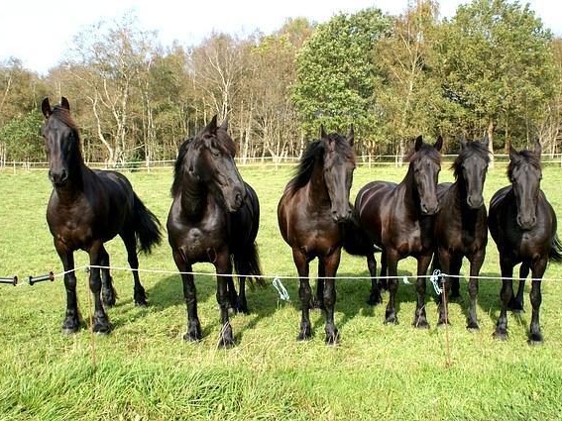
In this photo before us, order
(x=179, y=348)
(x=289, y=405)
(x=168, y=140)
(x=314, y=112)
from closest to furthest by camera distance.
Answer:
(x=289, y=405), (x=179, y=348), (x=314, y=112), (x=168, y=140)

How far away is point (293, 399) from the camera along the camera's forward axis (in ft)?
11.2

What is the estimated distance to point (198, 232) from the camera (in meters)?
4.92

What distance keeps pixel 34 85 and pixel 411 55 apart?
33.8m

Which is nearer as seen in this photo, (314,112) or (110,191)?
(110,191)

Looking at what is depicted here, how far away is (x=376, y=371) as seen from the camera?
3.98 metres

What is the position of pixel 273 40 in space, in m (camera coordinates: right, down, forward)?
(-0.77, -16.61, 43.87)

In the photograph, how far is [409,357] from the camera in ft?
14.6

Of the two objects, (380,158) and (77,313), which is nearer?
(77,313)

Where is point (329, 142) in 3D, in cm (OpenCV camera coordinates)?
(50, -70, 460)

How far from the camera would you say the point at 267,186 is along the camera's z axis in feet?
71.8

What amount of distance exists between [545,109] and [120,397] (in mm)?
35571

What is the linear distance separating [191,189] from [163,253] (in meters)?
5.98

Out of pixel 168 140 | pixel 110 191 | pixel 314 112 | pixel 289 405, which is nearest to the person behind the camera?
pixel 289 405

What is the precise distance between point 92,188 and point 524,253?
16.6 ft

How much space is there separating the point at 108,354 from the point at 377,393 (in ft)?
8.54

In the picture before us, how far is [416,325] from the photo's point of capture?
18.5ft

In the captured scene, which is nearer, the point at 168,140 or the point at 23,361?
the point at 23,361

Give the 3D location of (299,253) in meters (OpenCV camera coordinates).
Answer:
(0.22, 0.50, 5.24)

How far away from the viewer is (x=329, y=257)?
5.14 metres

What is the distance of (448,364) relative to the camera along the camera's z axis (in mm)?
4163

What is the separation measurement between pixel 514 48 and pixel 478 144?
27.8 meters

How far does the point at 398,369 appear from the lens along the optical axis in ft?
13.2
